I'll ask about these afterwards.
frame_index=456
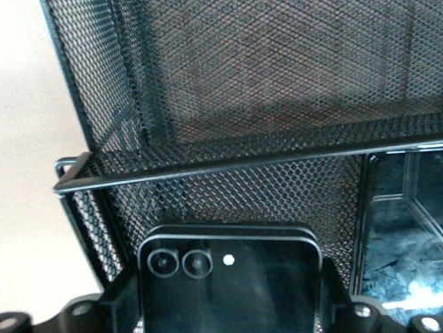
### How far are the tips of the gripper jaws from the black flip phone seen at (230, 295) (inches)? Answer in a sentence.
Distance from the claw tips to the black flip phone seen at (230, 295) is estimated at 0.9 inches.

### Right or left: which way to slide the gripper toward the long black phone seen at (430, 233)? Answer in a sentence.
In the photo, the long black phone seen at (430, 233) is found to the right of the gripper.

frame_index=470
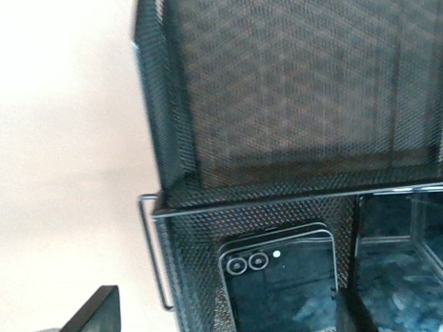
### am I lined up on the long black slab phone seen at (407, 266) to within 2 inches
No.

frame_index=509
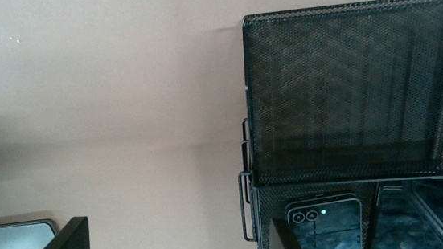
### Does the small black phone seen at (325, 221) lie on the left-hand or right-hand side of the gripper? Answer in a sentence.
With respect to the fingers, the small black phone seen at (325, 221) is located on the right.

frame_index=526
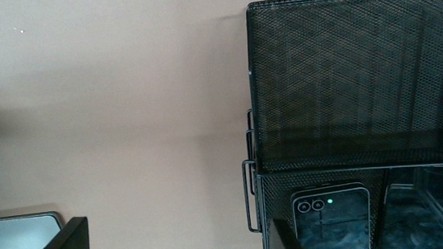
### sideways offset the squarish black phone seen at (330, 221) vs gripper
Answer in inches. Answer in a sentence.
The side offset from the fingertips to the squarish black phone seen at (330, 221) works out to 5.4 inches right.

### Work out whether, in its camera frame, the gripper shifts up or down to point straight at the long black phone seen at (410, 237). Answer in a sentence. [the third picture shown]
To line up on the long black phone seen at (410, 237), the camera view shows the gripper should go down.

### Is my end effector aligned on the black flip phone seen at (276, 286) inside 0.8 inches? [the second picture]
No.

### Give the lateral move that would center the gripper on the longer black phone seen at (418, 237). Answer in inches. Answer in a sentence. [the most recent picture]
The sideways correction needed to align the end effector with the longer black phone seen at (418, 237) is 8.8 inches right.

